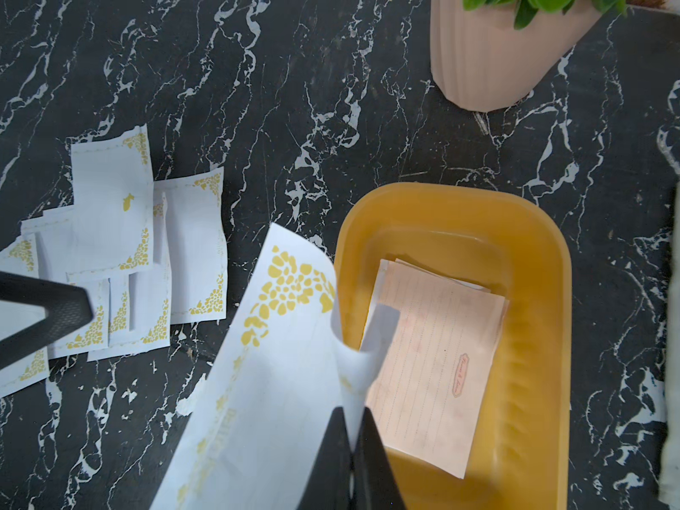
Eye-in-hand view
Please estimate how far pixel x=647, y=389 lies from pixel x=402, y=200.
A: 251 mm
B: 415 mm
A
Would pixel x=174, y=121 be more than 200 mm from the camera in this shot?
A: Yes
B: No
A
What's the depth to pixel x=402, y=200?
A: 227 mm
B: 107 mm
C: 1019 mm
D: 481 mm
A
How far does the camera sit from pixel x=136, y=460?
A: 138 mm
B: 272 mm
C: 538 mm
B
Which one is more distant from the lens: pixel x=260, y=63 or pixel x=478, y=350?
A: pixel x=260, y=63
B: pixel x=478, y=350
A
